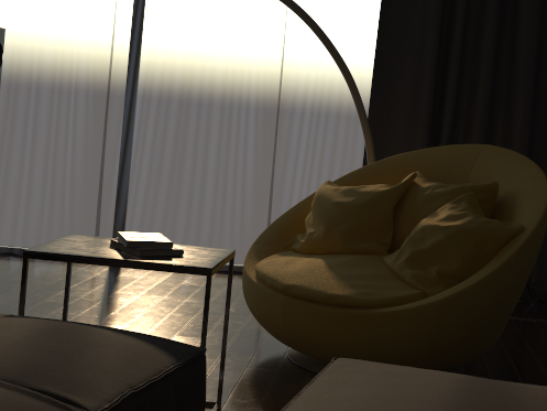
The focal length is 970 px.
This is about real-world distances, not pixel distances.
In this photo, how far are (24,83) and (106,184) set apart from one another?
83cm

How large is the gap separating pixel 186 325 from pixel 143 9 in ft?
7.64

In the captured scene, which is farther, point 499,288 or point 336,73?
point 336,73

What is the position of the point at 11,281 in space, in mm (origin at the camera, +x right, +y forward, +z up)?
(-1444, 5578, -412)

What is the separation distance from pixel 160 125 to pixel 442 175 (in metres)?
2.30

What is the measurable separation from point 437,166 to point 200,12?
2249mm

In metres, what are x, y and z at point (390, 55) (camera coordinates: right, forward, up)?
(0.72, 5.91, 0.92)

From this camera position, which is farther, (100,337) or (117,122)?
(117,122)

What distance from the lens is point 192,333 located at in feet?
15.3

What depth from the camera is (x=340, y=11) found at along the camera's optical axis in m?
6.28

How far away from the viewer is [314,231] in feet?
14.9

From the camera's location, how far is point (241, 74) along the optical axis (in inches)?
249

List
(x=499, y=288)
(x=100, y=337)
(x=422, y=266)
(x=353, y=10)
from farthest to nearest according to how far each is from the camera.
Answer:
1. (x=353, y=10)
2. (x=422, y=266)
3. (x=499, y=288)
4. (x=100, y=337)

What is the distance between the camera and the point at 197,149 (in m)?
6.37

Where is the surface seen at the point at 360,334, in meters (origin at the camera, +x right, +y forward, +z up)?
(0.34, 3.76, -0.49)

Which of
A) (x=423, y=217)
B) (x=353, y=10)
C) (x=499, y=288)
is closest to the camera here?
(x=499, y=288)

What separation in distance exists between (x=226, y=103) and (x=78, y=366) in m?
4.08

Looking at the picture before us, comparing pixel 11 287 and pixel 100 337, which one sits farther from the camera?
pixel 11 287

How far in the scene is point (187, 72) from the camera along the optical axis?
6304 mm

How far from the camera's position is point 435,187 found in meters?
4.38

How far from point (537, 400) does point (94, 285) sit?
3712mm

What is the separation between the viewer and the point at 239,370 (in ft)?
13.3

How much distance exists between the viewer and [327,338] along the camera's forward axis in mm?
3871
